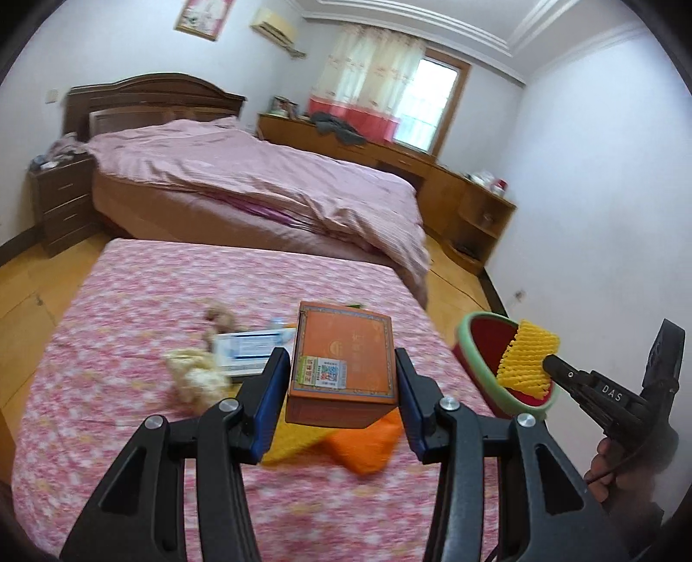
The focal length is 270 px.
In this image, the depth of the spot at (465,122) is roughly two hundred sixty-four centimetres.
Between the spot at (507,122) and the spot at (318,404), the distance is three hundred seventy-seven centimetres.
Seen from the camera, the spot at (291,124) lies at a depth of two hundred eighty-five centimetres.
The distance from the camera to the spot at (507,122) comes out to two hundred forty-one centimetres.
